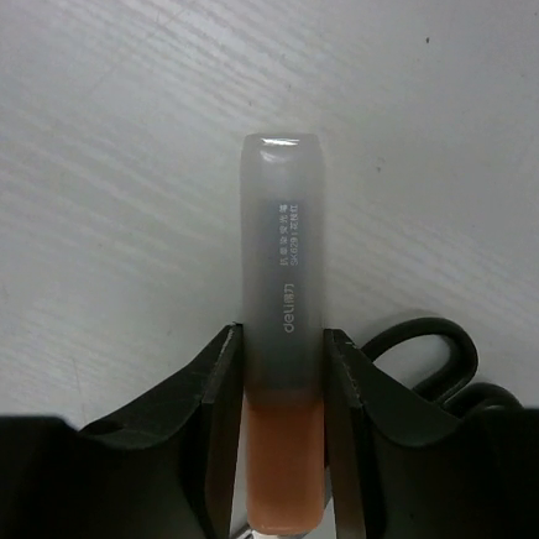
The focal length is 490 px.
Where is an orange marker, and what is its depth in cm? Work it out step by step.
Pixel: (283, 249)
Endpoints: (282, 134), (282, 534)
Apparent size = 534 − 134 = 400 px
Real size ≈ 11.9 cm
Distance = focal length × real size ÷ apparent size = 490 × 11.9 ÷ 400 = 14.6 cm
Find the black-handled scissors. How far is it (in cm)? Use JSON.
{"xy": [437, 346], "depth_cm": 15.7}
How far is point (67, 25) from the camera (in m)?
0.134
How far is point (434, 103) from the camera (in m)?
0.147
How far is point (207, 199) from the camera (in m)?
0.144
